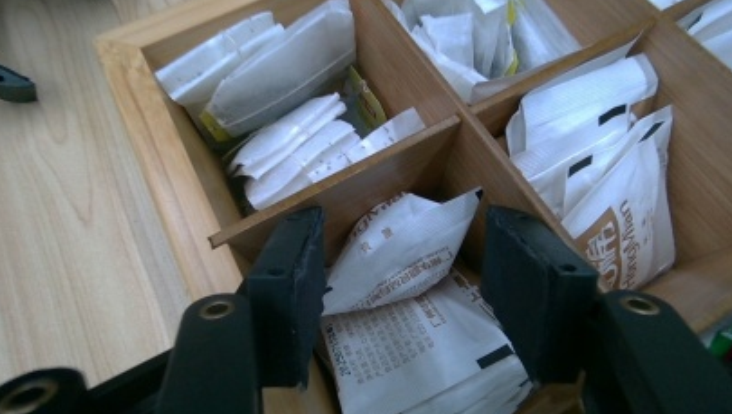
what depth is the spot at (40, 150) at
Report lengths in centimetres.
Around 19.2 centimetres.
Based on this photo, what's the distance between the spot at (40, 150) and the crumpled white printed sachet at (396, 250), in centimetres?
Around 18.9 centimetres.
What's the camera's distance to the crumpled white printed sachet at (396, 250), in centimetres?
Around 11.2 centimetres.
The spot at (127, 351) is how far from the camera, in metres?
Around 0.156 metres.
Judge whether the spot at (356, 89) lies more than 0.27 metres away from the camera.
No.
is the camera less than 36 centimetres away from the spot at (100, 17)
Yes.
